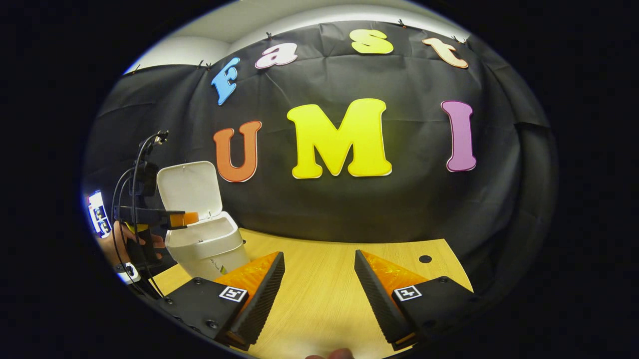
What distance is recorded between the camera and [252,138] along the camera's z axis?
2.024 feet

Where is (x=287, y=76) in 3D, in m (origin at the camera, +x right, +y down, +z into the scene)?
(-0.144, -0.531, 0.520)

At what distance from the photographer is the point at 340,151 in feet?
1.73

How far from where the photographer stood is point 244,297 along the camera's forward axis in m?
0.06

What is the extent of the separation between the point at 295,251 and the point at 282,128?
575 mm

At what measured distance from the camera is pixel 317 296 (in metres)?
0.37

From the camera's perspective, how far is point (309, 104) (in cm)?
52.2

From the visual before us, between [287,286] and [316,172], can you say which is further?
[316,172]

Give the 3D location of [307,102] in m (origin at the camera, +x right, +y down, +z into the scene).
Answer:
(-0.049, -0.349, 0.523)

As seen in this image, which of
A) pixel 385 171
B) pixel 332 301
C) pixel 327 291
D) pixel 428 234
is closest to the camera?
pixel 332 301

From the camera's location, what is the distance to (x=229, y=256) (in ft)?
0.94

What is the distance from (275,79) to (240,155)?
429 millimetres

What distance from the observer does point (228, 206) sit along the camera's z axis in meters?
0.74

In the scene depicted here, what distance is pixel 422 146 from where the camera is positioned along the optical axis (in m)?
0.45

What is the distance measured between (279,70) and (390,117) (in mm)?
537

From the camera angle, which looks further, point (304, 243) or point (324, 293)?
point (304, 243)

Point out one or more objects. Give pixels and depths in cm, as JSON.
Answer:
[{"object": "table", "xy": [319, 279], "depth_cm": 45.4}]

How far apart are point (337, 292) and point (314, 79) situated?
33.91 inches
